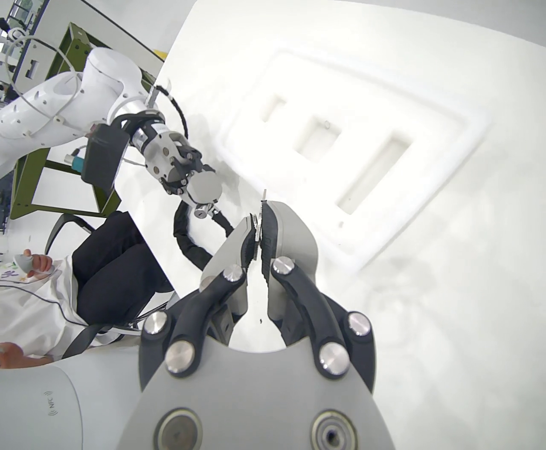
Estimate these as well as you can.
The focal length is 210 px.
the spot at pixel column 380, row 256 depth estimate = 237 mm
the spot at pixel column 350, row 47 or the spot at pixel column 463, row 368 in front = The spot at pixel column 463, row 368
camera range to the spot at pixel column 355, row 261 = 214 mm
